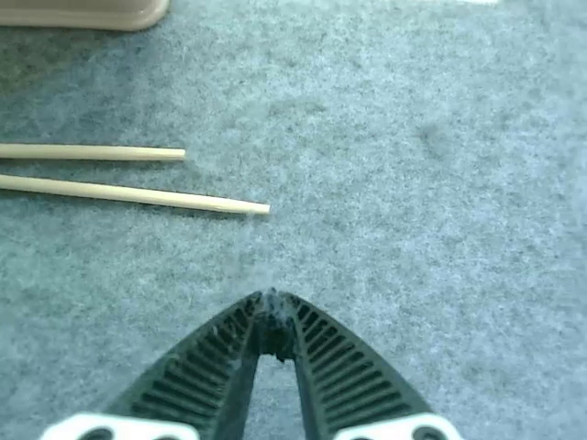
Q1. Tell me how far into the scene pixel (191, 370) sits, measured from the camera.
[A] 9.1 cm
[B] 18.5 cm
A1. A

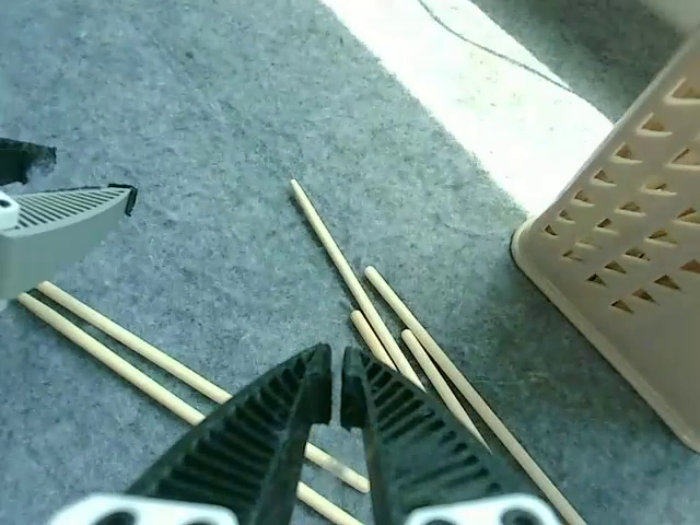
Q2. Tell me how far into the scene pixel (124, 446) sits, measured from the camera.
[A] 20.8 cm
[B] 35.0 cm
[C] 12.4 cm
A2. A

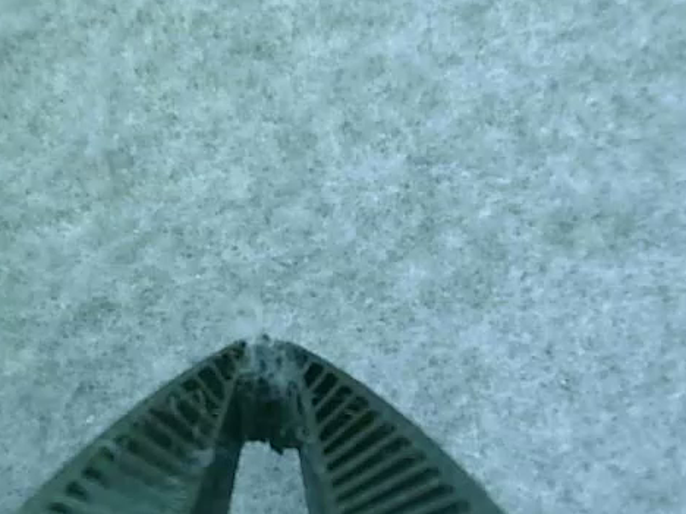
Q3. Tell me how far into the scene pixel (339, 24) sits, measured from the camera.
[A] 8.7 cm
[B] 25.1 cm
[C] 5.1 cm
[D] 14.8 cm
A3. D

